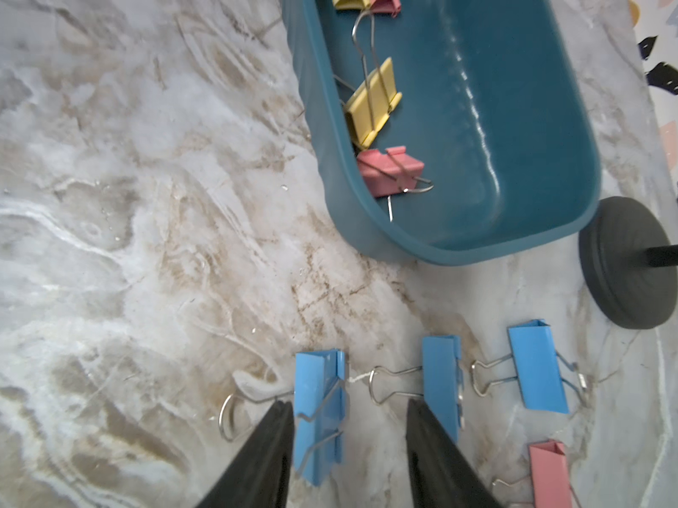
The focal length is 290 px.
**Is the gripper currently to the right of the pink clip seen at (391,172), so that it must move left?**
no

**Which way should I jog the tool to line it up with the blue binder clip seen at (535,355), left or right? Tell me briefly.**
Right.

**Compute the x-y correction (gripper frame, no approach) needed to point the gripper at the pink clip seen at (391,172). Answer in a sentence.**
The in-plane displacement from the gripper axis to the pink clip seen at (391,172) amounts to 2.3 centimeters right and 5.2 centimeters up.

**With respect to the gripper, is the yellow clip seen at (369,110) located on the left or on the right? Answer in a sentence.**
I'm going with right.

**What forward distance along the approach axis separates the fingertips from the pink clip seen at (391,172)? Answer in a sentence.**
It's 10.8 centimeters.

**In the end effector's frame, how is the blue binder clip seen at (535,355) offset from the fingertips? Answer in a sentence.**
It's 12.1 centimeters right, 5.3 centimeters down and 7.9 centimeters forward in the gripper's frame.

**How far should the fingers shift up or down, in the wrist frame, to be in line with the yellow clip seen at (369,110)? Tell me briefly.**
Target offset 8.2 centimeters up.

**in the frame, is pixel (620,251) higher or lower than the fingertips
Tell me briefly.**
Pixel (620,251) is higher in the frame.

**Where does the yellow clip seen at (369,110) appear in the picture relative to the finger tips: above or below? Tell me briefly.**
The yellow clip seen at (369,110) appears above the finger tips in the picture.

